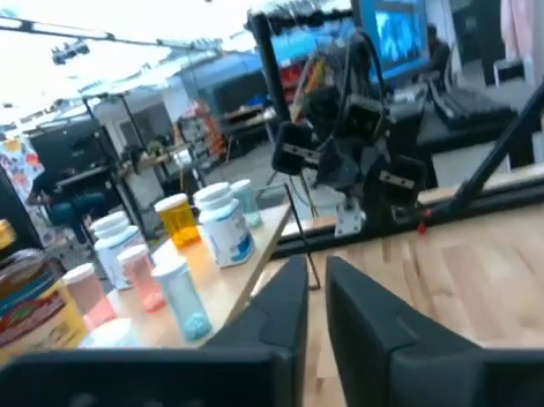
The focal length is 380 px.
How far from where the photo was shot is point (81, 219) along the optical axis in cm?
415.0

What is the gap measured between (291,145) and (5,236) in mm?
304

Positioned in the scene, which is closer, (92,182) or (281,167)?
(281,167)

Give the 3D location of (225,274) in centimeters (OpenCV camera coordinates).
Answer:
(-4.7, 7.4, 38.6)

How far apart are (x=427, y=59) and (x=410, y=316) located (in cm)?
153.2

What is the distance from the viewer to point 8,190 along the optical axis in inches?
176.18

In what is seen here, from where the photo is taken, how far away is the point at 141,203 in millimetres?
4329

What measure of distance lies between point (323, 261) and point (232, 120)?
4687 millimetres

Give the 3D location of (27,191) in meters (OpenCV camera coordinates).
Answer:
(-2.957, -0.139, 4.579)

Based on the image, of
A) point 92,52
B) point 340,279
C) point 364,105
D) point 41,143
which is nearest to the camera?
point 340,279

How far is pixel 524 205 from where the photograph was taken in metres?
0.605

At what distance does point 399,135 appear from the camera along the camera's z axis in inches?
40.63

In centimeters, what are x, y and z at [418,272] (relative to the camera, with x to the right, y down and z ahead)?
(21.3, 10.0, 53.4)

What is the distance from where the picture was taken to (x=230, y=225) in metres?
0.388

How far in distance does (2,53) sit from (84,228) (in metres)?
2.302

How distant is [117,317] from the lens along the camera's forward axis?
0.378 metres

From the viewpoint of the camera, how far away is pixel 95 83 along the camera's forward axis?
4785 mm

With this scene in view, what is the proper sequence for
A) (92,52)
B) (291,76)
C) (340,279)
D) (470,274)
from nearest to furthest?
1. (340,279)
2. (470,274)
3. (291,76)
4. (92,52)

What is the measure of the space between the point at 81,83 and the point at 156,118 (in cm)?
98.6

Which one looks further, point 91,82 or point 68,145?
point 91,82

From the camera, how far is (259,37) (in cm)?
114.0

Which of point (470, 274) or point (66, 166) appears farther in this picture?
point (66, 166)

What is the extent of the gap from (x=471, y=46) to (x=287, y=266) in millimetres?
5061
